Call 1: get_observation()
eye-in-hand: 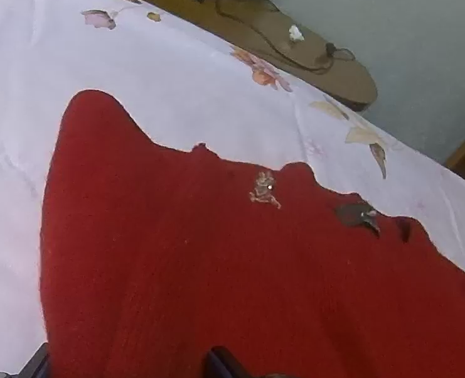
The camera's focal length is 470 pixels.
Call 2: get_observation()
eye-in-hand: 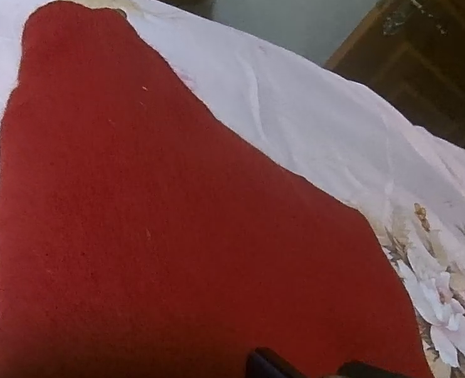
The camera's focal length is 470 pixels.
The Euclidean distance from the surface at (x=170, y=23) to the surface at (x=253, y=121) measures 12.5 cm.
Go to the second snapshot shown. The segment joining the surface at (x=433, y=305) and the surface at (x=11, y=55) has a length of 37.2 cm.
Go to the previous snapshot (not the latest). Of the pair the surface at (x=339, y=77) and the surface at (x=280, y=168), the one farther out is the surface at (x=339, y=77).
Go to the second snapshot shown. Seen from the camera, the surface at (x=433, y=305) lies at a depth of 37.1 cm.
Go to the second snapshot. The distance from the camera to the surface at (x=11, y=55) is 25.4 cm.
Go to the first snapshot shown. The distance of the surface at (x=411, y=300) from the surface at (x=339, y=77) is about 79.6 cm.
